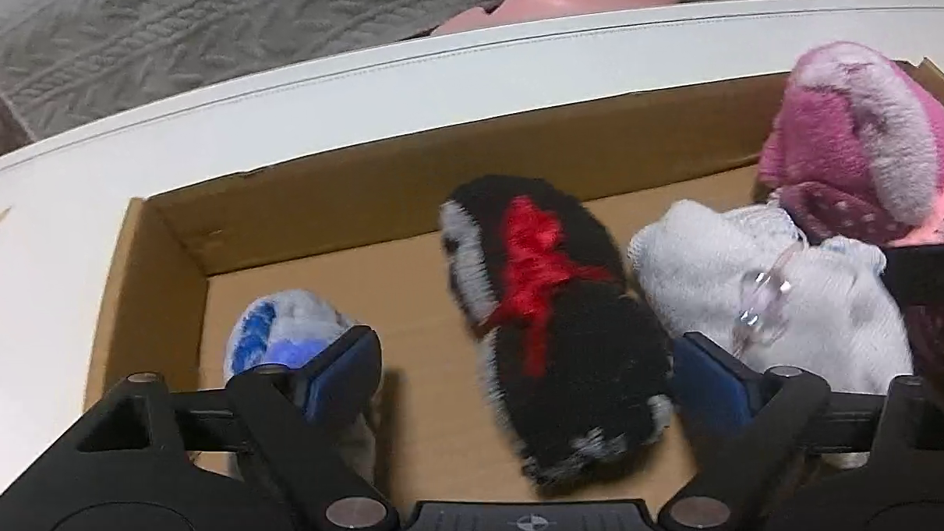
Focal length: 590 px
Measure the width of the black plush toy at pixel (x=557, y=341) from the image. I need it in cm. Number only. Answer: 4.0
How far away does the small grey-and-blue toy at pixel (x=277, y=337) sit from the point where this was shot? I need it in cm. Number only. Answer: 14.3
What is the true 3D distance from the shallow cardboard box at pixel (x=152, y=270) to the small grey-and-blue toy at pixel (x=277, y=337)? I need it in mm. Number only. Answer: 57
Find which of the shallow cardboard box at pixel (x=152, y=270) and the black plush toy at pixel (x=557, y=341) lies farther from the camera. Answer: shallow cardboard box
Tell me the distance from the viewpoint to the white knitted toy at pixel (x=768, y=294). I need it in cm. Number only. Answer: 14.0
